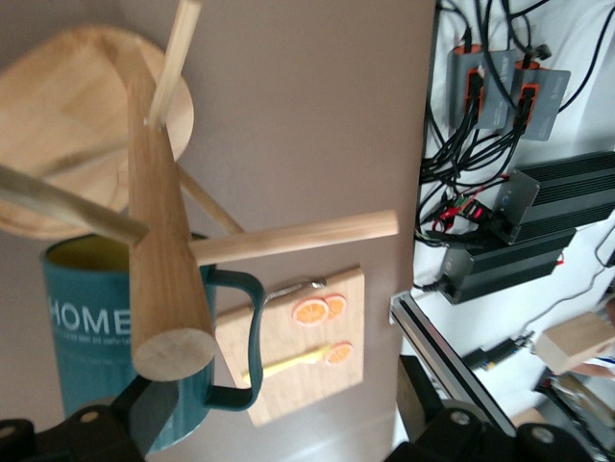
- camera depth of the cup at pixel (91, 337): 0.156 m
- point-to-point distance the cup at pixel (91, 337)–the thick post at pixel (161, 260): 0.060 m
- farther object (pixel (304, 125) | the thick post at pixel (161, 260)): Pixel (304, 125)
